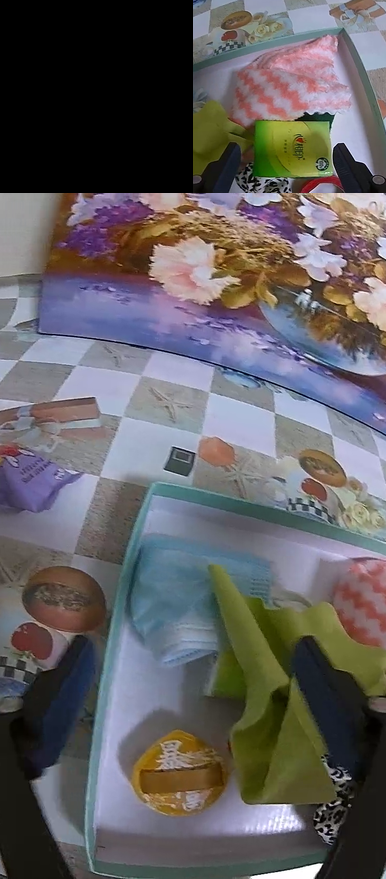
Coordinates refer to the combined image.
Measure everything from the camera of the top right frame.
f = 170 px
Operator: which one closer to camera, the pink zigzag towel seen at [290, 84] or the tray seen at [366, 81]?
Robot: pink zigzag towel
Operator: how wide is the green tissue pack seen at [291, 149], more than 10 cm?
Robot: No
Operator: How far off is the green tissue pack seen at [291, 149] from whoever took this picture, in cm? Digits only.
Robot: 13
